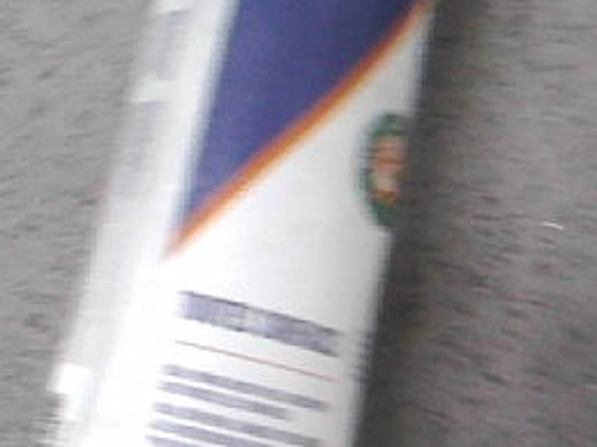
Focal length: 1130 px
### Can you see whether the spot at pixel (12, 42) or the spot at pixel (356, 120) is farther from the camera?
The spot at pixel (12, 42).

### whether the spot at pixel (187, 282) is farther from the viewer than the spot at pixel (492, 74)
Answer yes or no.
No.

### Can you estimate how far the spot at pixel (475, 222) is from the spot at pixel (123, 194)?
About 10.1 cm.

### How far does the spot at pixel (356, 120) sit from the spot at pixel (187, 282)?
About 5.6 cm.

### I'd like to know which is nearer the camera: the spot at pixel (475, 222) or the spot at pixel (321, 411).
The spot at pixel (321, 411).

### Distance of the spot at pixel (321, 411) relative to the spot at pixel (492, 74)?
About 11.6 cm.

